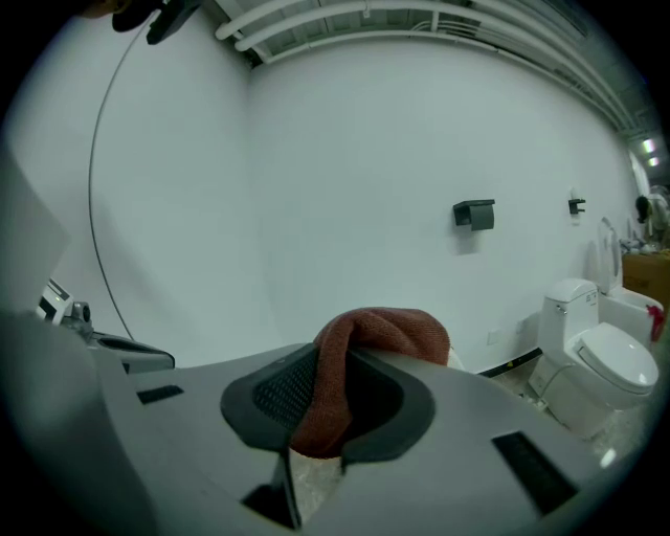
[request] Of the surface at (x=268, y=360) and the surface at (x=320, y=263), is the latter farther from the camera? (yes/no)
[reply] yes
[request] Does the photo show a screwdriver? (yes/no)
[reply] no
